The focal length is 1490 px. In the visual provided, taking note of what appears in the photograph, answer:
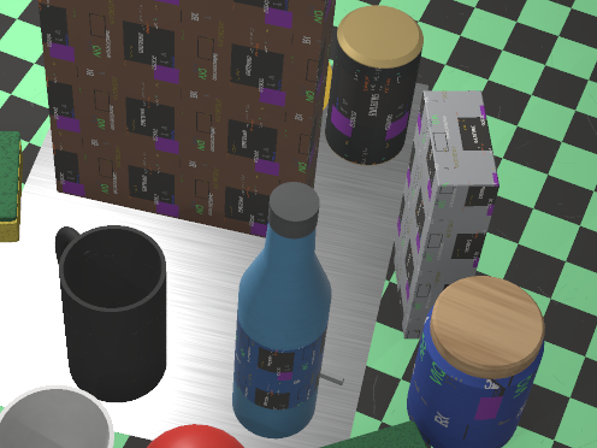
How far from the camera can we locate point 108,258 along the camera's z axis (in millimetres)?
1035

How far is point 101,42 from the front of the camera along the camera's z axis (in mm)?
1025

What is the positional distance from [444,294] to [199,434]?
0.611 feet

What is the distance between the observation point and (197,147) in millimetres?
1089

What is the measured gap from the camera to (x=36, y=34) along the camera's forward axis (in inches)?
50.17

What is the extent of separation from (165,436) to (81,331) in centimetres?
9.2

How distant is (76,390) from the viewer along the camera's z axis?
935 millimetres

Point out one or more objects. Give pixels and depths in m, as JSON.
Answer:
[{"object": "bottle", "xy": [282, 320], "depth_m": 0.937}, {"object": "mug", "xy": [120, 336], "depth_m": 0.992}, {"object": "box", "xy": [443, 201], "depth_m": 0.978}]

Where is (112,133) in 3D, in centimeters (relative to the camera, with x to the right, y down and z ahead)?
(-13.7, -6.7, 109.8)

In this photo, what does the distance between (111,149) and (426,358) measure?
29.4cm

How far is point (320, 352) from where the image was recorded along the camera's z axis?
0.99 metres

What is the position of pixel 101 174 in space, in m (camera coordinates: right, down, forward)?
(-0.150, -0.038, 1.139)

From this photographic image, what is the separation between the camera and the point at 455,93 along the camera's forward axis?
101.6 centimetres

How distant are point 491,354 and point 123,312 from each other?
24.0 centimetres

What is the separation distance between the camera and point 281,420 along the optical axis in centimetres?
103.1
